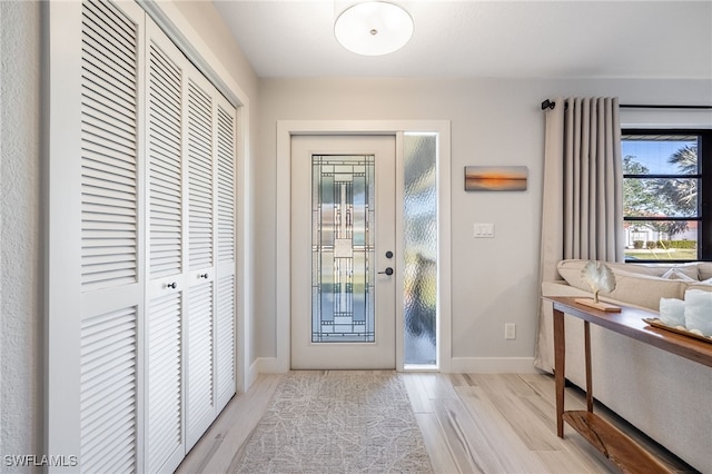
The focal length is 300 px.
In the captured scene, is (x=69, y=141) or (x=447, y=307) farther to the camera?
(x=447, y=307)

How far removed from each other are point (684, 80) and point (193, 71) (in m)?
3.87

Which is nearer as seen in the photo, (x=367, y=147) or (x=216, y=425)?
(x=216, y=425)

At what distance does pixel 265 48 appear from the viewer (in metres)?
2.16

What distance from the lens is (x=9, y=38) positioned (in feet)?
2.34

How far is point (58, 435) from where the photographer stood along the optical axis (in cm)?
81

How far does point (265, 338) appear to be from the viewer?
2561mm

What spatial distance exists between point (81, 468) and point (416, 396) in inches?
72.4

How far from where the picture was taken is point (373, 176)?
8.61 ft

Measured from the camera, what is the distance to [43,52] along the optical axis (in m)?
0.78

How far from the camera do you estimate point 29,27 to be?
2.48 ft

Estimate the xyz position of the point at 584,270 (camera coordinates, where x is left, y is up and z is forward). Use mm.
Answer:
(-1280, -190, 1677)

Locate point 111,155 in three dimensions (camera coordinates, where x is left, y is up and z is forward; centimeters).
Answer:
(86, 29, 106)

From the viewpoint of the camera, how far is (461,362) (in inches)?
100

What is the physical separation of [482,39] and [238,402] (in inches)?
119

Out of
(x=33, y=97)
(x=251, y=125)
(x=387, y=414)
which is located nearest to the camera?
(x=33, y=97)

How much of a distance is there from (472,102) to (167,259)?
2547 mm

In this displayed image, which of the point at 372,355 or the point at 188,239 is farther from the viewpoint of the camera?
the point at 372,355

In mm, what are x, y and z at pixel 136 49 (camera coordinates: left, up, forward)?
(867, 740, 1182)

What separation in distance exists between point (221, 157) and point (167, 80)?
63cm

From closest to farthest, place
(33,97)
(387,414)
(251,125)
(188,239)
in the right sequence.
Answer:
(33,97)
(188,239)
(387,414)
(251,125)

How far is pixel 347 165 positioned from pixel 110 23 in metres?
1.77

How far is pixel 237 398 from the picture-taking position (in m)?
2.12
